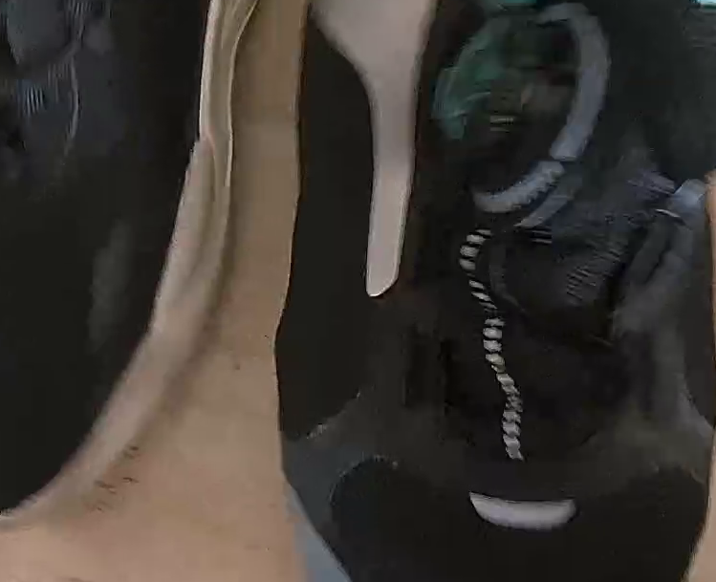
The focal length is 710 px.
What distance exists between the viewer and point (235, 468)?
0.424ft

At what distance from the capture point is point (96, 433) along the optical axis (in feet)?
0.429

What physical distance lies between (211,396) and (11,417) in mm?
44

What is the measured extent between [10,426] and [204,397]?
0.141ft

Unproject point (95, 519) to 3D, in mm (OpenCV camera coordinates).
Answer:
(-54, 42, 129)

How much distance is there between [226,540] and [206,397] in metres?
0.027

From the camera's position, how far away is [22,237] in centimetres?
12.8

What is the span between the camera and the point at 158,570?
0.125 metres

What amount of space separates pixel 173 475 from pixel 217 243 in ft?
0.151

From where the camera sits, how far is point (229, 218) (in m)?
0.144

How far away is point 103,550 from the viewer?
0.416 feet

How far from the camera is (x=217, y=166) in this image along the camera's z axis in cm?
14.3

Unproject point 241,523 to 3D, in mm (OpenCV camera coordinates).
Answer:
(-23, 42, 127)

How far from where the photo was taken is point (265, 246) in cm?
14.0

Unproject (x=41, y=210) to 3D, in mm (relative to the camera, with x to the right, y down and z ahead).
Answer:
(-62, -18, 129)

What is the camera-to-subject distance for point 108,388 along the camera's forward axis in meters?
0.132

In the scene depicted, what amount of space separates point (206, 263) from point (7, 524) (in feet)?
0.227
